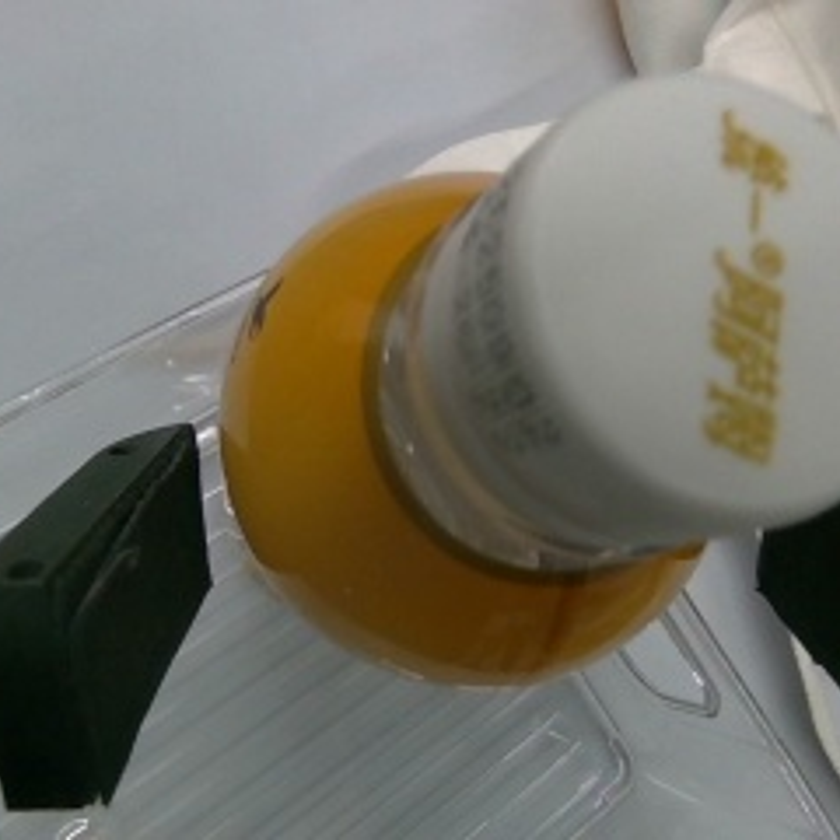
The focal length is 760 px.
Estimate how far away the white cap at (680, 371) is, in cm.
4.8
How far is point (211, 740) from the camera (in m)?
0.197
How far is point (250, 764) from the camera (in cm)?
19.8
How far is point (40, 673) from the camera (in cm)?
6.5
